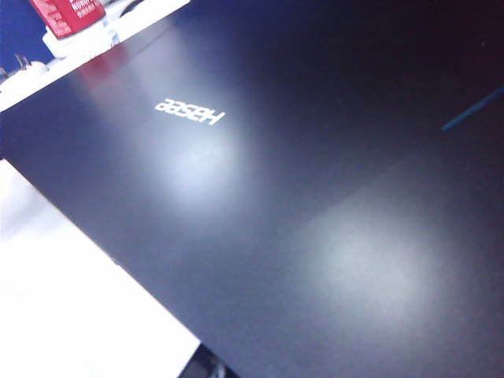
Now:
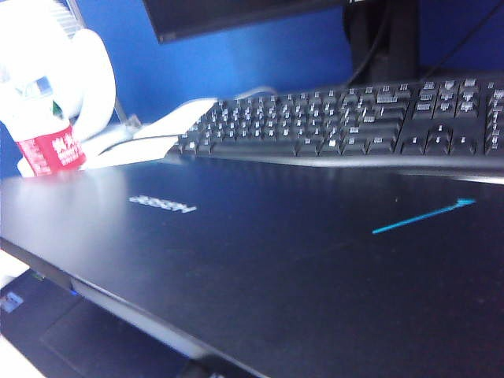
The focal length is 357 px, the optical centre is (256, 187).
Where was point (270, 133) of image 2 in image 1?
out of view
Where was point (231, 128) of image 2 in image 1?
out of view
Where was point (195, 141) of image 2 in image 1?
out of view
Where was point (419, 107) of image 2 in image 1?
out of view
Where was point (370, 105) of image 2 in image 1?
out of view
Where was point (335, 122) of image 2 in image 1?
out of view
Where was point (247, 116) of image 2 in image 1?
out of view
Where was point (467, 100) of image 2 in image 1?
out of view
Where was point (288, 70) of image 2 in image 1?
out of view
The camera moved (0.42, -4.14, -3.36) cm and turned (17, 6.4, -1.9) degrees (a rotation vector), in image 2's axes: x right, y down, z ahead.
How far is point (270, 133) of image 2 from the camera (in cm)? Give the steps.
Same point in image 1: out of view, so can't triangulate
Depth ≈ 41.3 cm
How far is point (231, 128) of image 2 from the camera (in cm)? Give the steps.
Same point in image 1: out of view, so can't triangulate
Depth ≈ 45.2 cm
